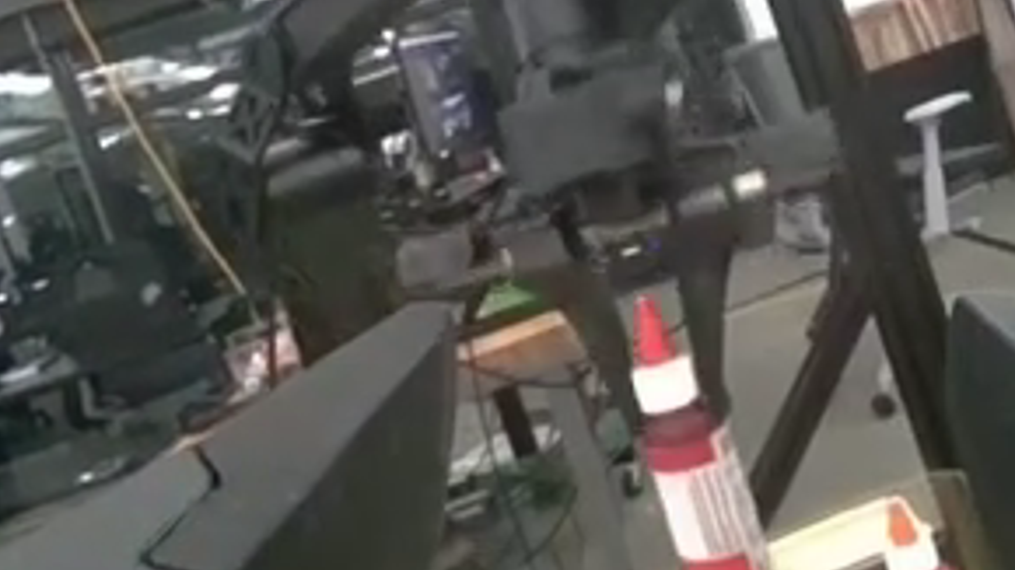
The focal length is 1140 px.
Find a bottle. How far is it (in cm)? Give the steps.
Location: (694, 494)
Endpoints: (649, 465), (728, 439)
Size in the image = √((728 − 649)² + (465 − 439)²) = 83 px
Real size ≈ 3.3 cm
Depth = focal length × real size / size in the image = 1140 × 3.3 / 83 = 45.3 cm
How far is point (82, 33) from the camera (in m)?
4.369
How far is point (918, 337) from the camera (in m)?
0.700
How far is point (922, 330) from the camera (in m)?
0.700
